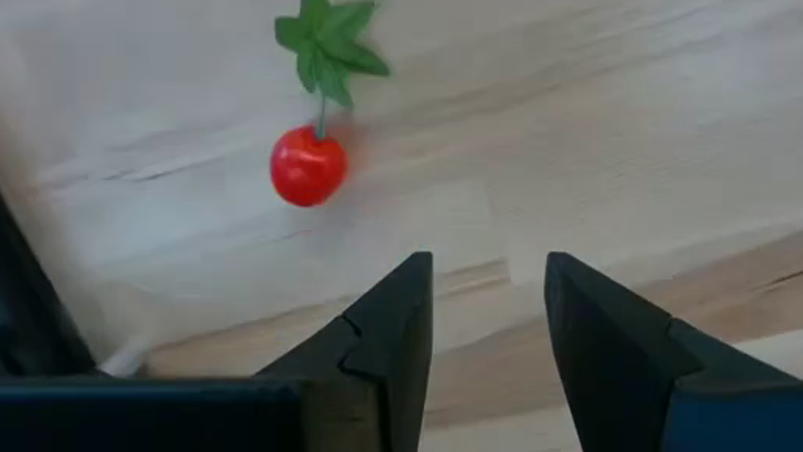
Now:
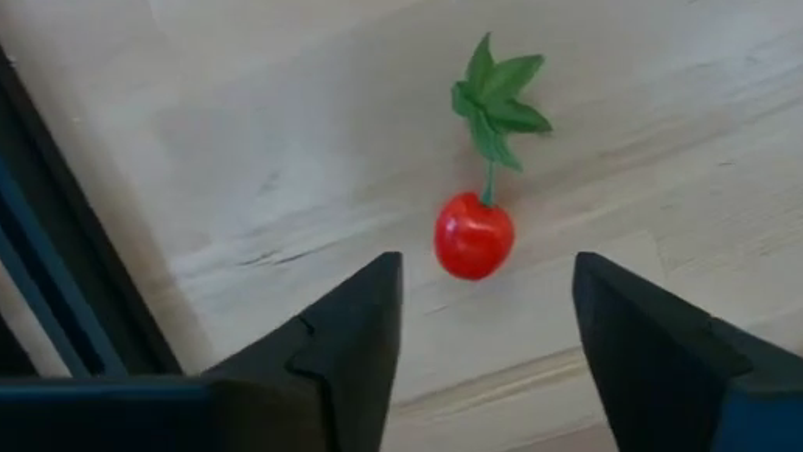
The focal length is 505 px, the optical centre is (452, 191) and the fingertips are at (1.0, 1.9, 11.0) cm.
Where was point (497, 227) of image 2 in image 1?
[328, 159]
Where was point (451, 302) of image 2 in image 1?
[296, 229]
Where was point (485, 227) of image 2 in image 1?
[316, 158]
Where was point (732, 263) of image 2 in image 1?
[557, 213]
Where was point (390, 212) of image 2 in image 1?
[241, 139]
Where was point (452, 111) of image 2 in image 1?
[280, 45]
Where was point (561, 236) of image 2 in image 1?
[397, 174]
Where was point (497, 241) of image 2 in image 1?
[328, 172]
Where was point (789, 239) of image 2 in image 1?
[610, 194]
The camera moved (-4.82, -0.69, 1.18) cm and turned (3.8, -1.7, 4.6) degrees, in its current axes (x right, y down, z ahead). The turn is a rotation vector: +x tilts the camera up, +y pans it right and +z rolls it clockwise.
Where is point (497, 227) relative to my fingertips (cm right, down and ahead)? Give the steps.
In image 1: (328, 159)
Lens distortion: small
With the camera's turn undone = (328, 159) rotated by (-3.8, 1.7, -4.6) degrees = (343, 202)
Disparity in x = 343 − 497 = -154 px
Pixels from centre = 343 − 452 = -109 px
Depth = (focal length × move right − pixels from centre × move ahead) / disparity = (505 × (-4.82) − (-109) × 1.18) / (-154) = (-2434.1 − (-128.62)) / (-154) = -2305.48 / (-154) = 15.0 cm
Right of the camera = (x − centre x) × depth / focal length = (497 − 452) × 15.0 / 505 = 1.3 cm
Down from the camera = (y − centre y) × depth / focal length = (227 − 191) × 15.0 / 505 = 1.1 cm
Offset = (right, down, depth) − fingertips = (1.3, 1.1, 15.0) − (1.0, 1.9, 11.0) = (0.3, -0.8, 4.0) cm
Between the fingers? no
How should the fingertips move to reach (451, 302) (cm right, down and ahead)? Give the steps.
In image 1: (296, 229)
Lens distortion: small
With the camera's turn undone = (296, 229) rotated by (-3.8, 1.7, -4.6) degrees = (316, 274)
Disparity in x = 316 − 451 = -135 px
Pixels from centre = 316 − 452 = -136 px
Depth = (focal length × move right − pixels from centre × move ahead) / disparity = (505 × (-4.82) − (-136) × 1.18) / (-135) = (-2434.1 − (-160.48)) / (-135) = -2273.62 / (-135) = 16.8 cm
Right of the camera = (x − centre x) × depth / focal length = (451 − 452) × 16.8 / 505 = 0.0 cm
Down from the camera = (y − centre y) × depth / focal length = (302 − 191) × 16.8 / 505 = 3.7 cm
Offset = (right, down, depth) − fingertips = (0.0, 3.7, 16.8) − (1.0, 1.9, 11.0) = (-1.0, 1.8, 5.8) cm
Between the fingers? no
